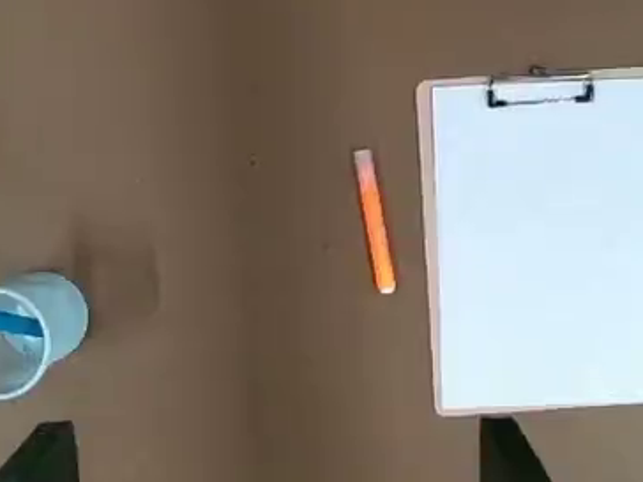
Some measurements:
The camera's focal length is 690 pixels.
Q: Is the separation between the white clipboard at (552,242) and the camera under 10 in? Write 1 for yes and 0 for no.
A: 0
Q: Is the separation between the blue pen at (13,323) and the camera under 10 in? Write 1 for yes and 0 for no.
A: 0
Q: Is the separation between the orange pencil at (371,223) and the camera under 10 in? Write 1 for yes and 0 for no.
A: 0
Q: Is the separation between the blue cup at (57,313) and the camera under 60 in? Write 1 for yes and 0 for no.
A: 1
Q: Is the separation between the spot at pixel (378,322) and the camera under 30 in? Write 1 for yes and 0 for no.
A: 1
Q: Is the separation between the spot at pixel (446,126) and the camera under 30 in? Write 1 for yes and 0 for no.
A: 1
